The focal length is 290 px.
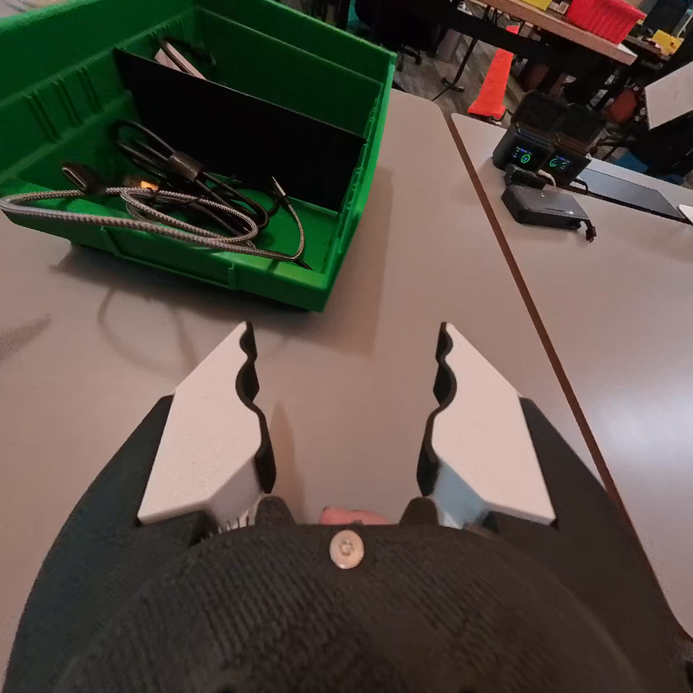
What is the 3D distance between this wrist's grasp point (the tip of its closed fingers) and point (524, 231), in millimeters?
389

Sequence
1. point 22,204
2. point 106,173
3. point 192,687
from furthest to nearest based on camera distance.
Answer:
1. point 106,173
2. point 22,204
3. point 192,687

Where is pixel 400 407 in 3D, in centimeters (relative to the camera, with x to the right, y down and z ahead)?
(4.1, 4.6, 22.1)

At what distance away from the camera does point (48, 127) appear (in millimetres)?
185

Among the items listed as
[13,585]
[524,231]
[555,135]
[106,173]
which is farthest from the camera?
[555,135]

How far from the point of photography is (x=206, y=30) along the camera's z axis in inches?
11.91

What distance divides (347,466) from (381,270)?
187mm

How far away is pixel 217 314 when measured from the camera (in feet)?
0.722

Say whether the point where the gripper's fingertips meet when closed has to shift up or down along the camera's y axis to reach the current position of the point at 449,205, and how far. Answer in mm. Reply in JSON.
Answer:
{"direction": "up", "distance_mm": 171}

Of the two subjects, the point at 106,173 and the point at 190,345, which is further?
the point at 106,173

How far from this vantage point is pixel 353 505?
0.591 ft

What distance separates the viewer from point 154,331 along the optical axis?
20.0cm

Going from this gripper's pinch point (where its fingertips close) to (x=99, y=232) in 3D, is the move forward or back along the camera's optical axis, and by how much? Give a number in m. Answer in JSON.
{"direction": "forward", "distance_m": 0.025}

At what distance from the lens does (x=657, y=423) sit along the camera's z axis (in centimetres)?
28.7

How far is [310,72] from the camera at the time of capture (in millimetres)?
318

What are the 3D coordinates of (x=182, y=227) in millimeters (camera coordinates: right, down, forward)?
(-99, -71, 175)

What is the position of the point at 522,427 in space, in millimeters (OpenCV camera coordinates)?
(47, 21, 77)

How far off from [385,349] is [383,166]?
284 mm

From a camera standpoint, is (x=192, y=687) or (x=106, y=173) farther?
(x=106, y=173)

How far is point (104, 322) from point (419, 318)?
0.244 meters

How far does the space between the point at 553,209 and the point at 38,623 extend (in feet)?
1.847

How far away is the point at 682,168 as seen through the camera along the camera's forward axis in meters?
2.248

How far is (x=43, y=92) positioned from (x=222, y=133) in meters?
0.113

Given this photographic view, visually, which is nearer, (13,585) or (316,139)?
(13,585)

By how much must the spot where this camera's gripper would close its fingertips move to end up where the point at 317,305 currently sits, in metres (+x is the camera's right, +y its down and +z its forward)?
(-0.021, -0.014, 0.053)

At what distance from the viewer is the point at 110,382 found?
17.8cm

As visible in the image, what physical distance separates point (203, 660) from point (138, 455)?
0.046m
